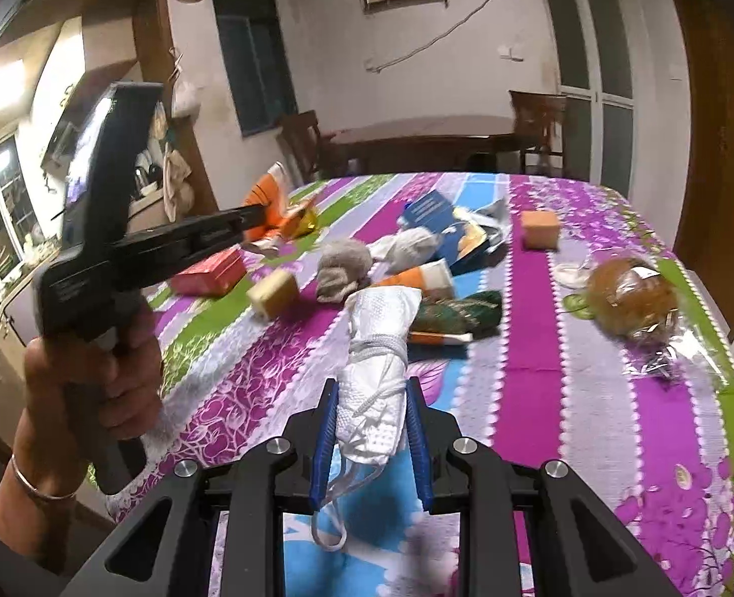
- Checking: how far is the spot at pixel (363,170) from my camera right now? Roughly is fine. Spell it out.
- One thousand three hundred eighty-two millimetres.
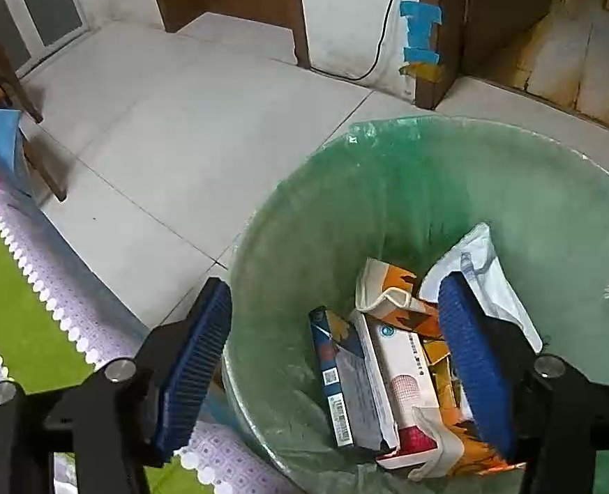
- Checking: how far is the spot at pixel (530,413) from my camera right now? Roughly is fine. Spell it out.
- Sixty-eight millimetres.
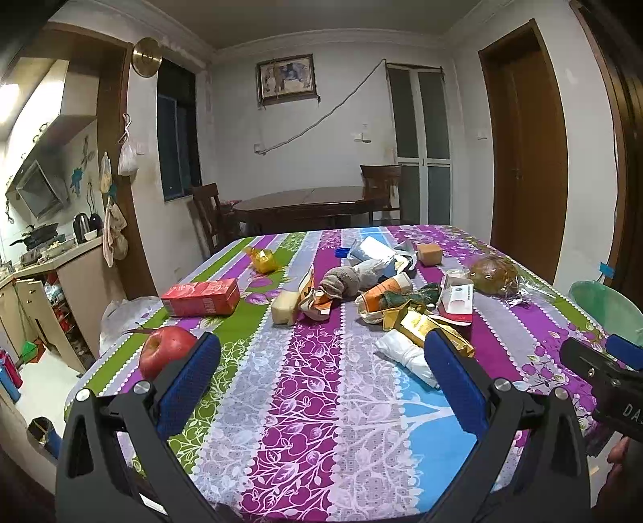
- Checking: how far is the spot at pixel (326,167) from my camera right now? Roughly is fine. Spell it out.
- Two thousand three hundred sixty-seven millimetres.
